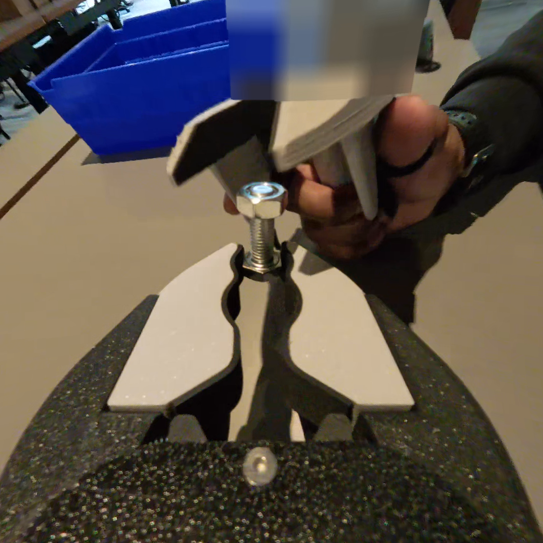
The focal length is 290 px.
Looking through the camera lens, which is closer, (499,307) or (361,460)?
(361,460)

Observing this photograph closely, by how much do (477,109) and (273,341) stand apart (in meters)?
0.219

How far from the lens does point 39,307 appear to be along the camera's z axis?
261mm

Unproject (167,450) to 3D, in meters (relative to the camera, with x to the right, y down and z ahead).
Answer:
(-0.019, 0.032, 0.051)

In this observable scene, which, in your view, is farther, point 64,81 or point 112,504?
point 64,81

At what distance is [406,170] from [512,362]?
0.130 m

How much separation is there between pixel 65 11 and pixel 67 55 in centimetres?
206.6

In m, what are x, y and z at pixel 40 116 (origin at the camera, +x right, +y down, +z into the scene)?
(-0.457, -0.305, 0.554)

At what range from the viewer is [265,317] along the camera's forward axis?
217 mm

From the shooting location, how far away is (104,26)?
43.8 centimetres

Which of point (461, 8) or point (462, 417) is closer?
point (462, 417)

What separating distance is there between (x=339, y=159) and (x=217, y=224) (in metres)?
0.156

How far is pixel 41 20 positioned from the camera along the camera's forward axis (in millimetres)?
1559

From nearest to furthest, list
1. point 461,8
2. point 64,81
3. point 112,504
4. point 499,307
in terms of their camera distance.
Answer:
point 112,504 → point 499,307 → point 64,81 → point 461,8

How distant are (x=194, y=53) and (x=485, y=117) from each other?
265 mm

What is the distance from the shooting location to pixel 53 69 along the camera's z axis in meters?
0.354

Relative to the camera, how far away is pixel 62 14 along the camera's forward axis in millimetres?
1683

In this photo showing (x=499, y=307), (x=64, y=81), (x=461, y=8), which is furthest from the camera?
(x=461, y=8)

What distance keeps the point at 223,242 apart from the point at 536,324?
235 mm

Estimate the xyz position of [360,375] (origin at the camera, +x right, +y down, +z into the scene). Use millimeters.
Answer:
(22, 26, 71)

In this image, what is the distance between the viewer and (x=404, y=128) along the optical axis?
112 millimetres

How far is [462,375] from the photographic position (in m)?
0.173

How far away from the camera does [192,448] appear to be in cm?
5.2
